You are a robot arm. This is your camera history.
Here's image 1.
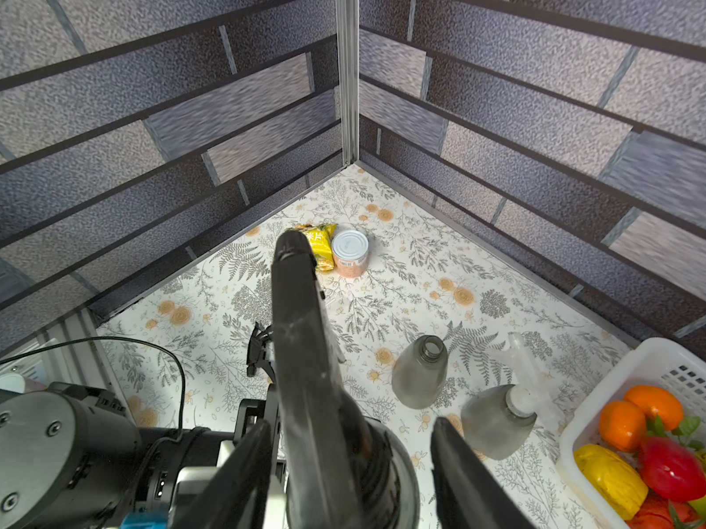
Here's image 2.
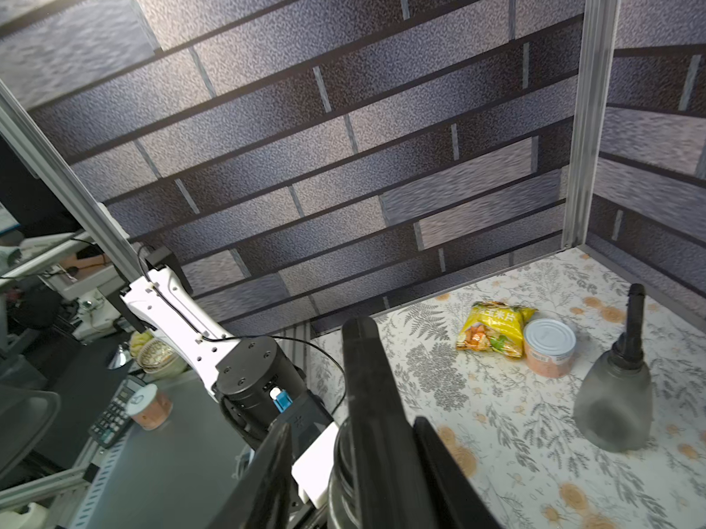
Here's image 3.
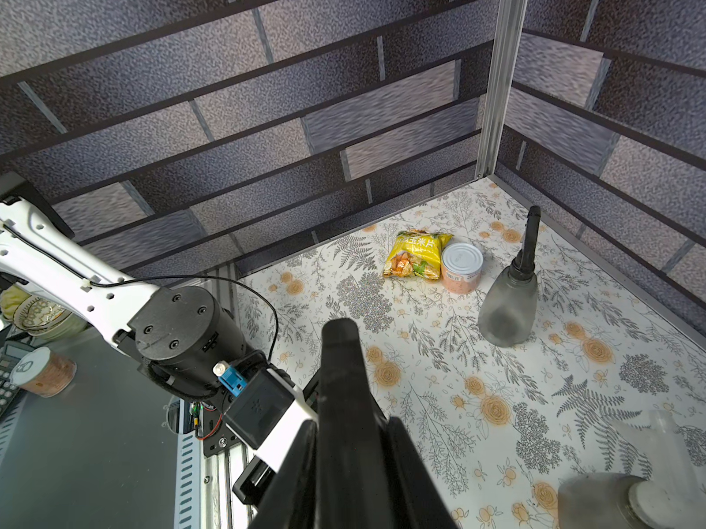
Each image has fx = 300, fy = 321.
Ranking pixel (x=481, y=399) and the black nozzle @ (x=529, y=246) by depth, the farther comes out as pixel (x=481, y=399).
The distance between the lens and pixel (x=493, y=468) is 411 mm.
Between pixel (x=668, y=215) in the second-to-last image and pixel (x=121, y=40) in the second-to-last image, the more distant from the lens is pixel (x=668, y=215) in the second-to-last image.
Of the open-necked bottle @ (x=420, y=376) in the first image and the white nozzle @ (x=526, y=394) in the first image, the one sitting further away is the open-necked bottle.
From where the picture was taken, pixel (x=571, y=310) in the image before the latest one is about 608 mm away.
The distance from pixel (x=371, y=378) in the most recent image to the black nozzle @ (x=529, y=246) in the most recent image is 313 mm.
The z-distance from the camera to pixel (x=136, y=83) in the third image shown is 465 mm.
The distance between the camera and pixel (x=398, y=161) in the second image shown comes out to 628 mm.
